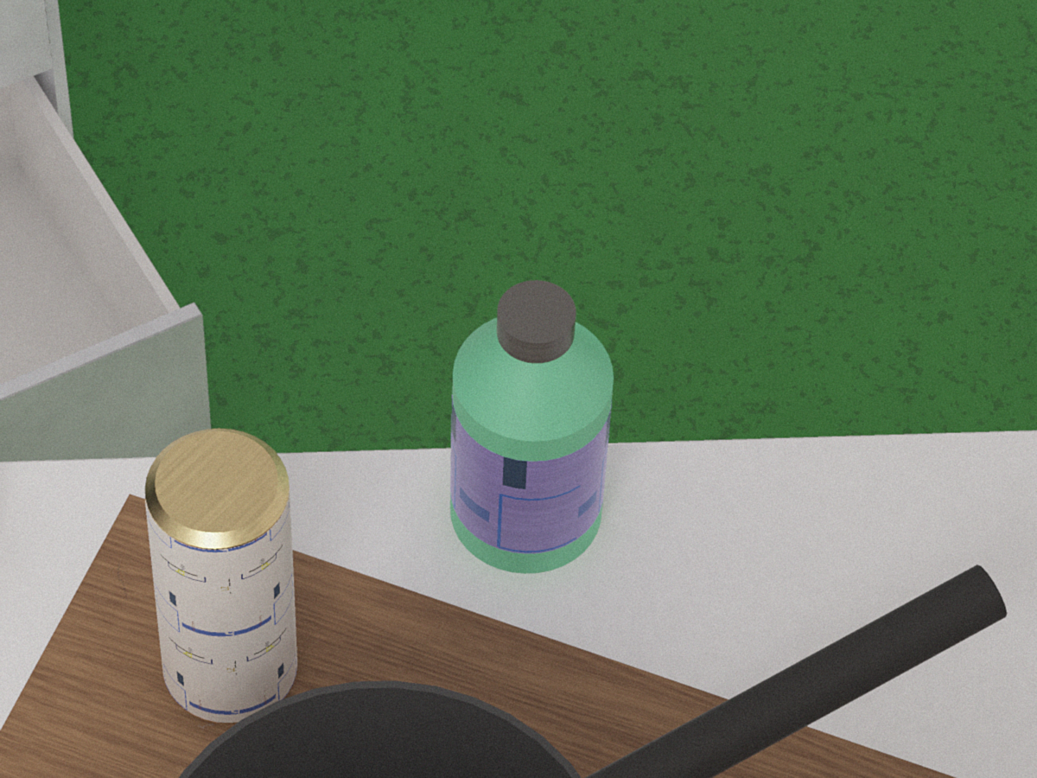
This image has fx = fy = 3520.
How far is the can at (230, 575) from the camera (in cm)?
132.6
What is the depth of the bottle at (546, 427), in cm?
135.9
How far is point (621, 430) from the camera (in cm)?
244.0
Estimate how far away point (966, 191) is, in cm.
257.3
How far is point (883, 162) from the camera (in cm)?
258.7
